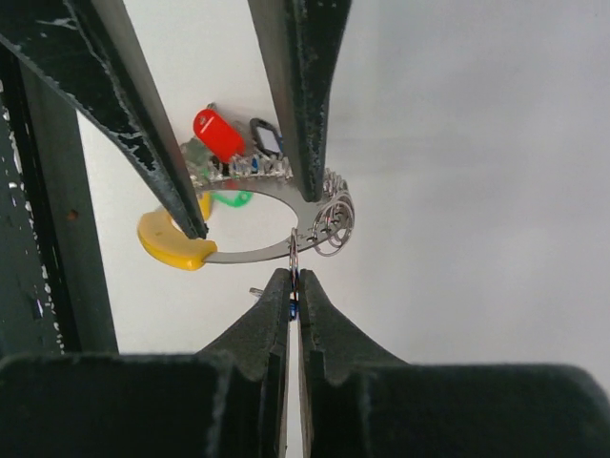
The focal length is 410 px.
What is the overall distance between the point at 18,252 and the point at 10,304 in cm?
4.4

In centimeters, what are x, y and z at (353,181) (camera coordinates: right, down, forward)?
(4.0, -3.9, 34.2)

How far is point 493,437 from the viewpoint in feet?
0.099

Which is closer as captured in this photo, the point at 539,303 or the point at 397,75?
the point at 397,75

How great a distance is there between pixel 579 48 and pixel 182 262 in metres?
0.377

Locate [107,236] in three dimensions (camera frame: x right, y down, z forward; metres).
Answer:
(-0.151, 0.005, 0.309)

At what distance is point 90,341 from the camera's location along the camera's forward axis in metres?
0.345

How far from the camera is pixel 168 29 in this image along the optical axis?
26.9cm

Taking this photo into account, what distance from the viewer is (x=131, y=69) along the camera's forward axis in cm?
8.1

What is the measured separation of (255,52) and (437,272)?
259 millimetres

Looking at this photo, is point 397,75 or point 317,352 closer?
point 317,352

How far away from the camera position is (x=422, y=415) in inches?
1.22

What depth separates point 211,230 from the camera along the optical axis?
0.327 meters

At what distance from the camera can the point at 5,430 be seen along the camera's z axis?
0.030 metres

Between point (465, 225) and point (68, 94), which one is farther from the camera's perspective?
point (465, 225)

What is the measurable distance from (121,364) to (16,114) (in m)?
0.305

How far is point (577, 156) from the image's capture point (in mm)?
389

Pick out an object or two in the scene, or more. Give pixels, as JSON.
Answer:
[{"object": "blue key", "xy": [294, 307]}, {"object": "keyring", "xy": [249, 254]}]
